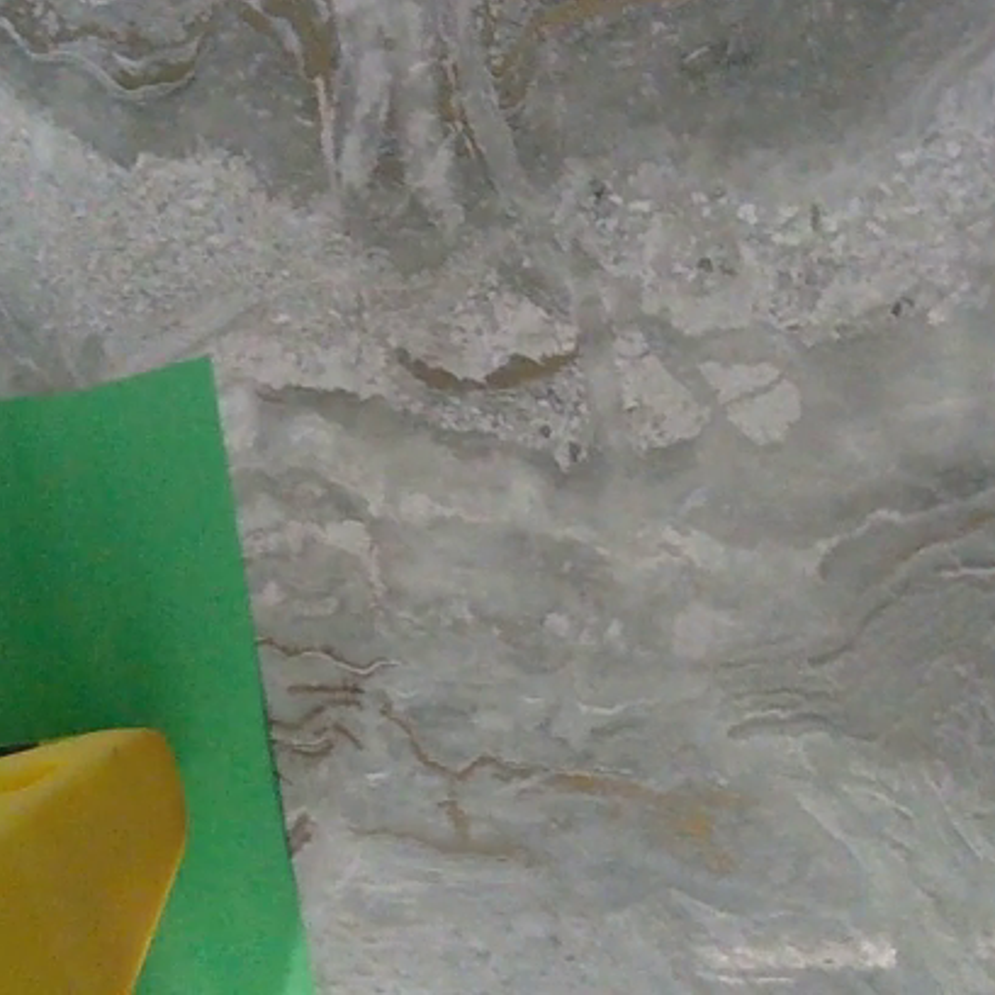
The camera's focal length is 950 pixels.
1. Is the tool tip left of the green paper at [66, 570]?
no
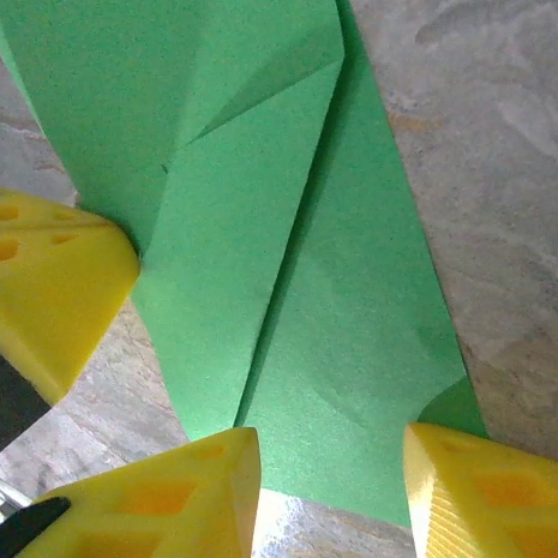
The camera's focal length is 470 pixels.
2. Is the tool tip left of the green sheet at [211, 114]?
no
